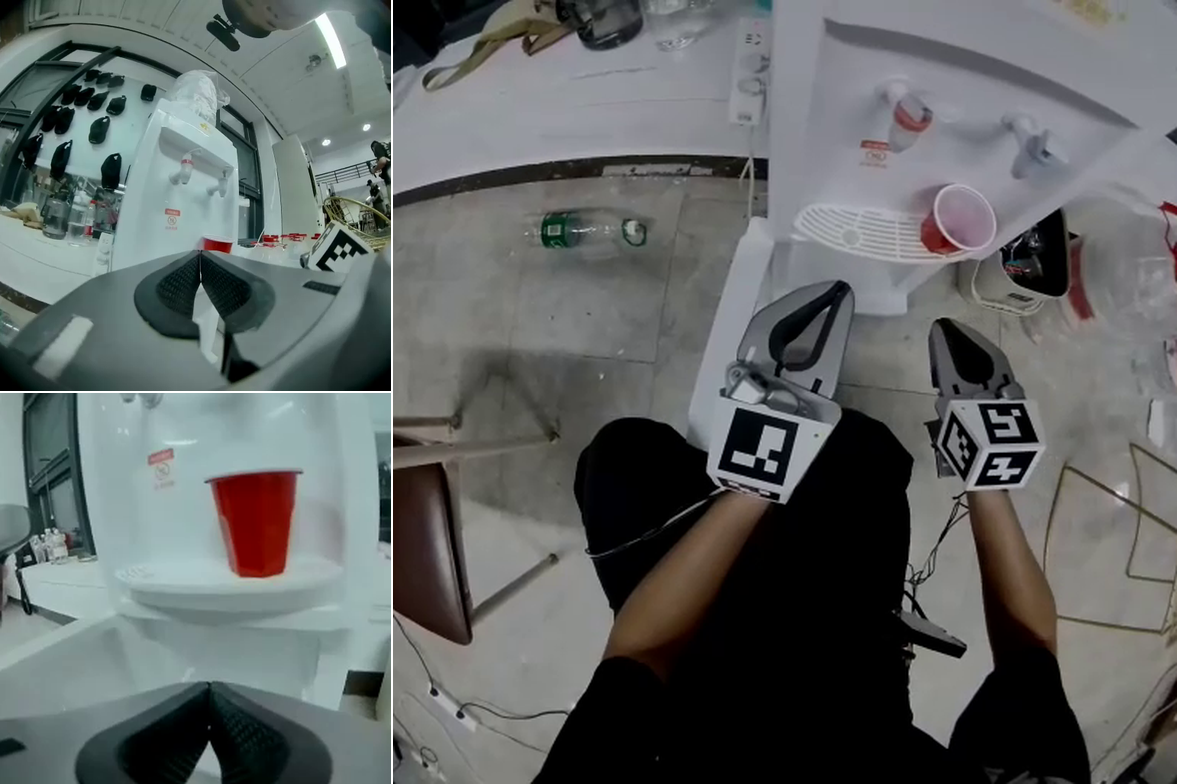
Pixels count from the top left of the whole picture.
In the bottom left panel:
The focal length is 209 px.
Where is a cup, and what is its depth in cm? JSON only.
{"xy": [254, 522], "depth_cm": 13.7}
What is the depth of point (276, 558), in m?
0.151
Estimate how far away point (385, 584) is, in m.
0.405
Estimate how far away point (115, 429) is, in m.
0.206
